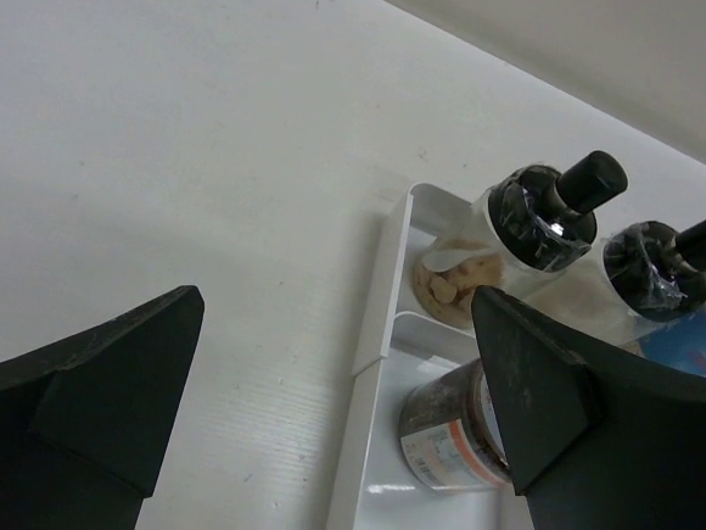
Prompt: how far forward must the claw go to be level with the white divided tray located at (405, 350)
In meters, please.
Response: About 0.056 m.

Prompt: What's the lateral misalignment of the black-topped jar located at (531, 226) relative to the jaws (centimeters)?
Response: Right: 9.8 cm.

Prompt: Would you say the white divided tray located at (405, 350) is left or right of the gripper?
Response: Right.

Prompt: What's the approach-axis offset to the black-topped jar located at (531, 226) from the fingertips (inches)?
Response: About 3.2 in.

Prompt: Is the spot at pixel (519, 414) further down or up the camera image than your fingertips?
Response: Down.

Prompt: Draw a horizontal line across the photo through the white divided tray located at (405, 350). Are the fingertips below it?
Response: No.

